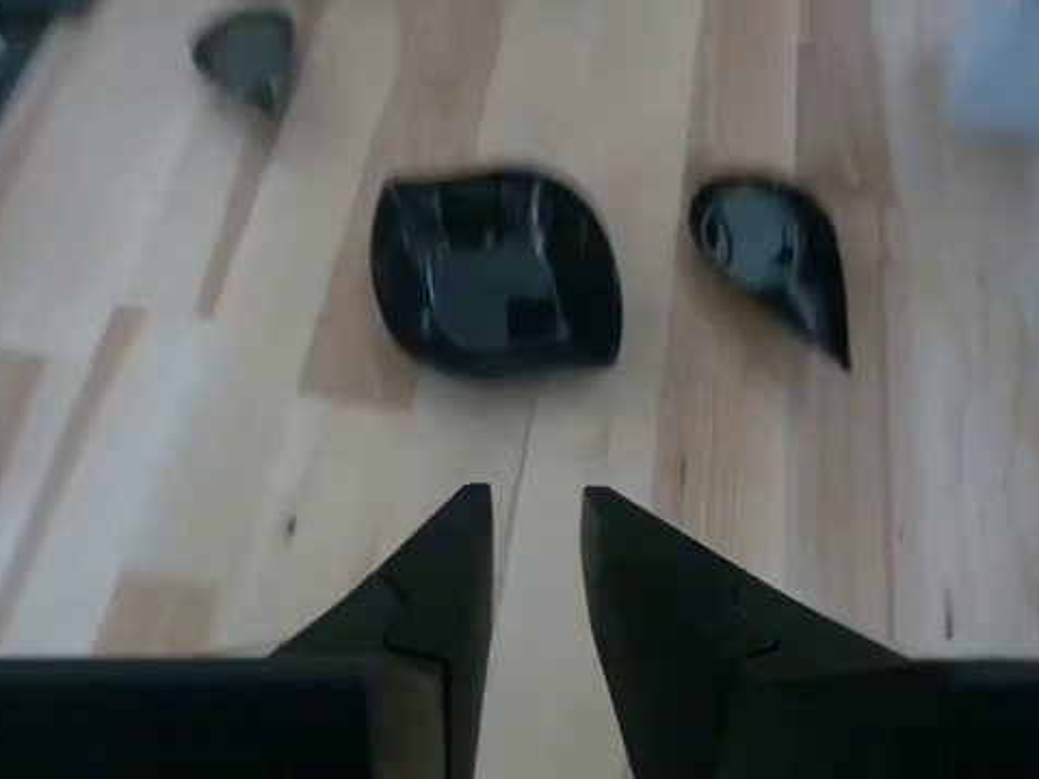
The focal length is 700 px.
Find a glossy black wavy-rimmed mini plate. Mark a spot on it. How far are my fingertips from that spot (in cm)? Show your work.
Where the fingertips would meet: at (536, 514), depth: about 10.9 cm
Glossy black wavy-rimmed mini plate: at (496, 273), depth: about 25.1 cm
Ahead = object depth - fingertip depth = 25.1 - 10.9 = 14.2 cm
Right of the fingertips: about 0.0 cm
Down from the fingertips: about -6.2 cm
Total distance = sqrt(ahead^2 + right^2 + down^2) = sqrt(14.2^2 + 0.0^2 + (-6.2)^2) = 15.5 cm
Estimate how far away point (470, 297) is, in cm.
24.7
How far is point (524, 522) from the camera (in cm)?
24.0
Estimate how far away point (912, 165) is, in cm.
28.1
